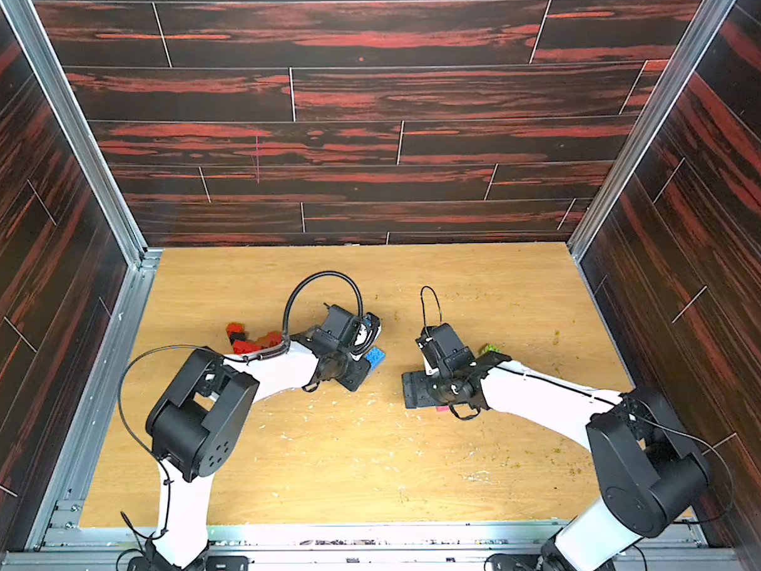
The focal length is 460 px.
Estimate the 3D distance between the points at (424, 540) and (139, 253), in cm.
97.6
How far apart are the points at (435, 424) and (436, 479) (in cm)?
10.9
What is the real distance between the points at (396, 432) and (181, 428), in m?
0.506
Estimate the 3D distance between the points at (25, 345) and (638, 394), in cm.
94.4
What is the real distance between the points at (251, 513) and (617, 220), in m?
1.037
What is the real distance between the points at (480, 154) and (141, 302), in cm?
87.9
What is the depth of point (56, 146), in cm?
92.8
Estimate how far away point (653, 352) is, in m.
0.965
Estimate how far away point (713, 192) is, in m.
0.806
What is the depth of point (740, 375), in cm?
75.3
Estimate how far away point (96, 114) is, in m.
0.944
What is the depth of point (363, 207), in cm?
114.7
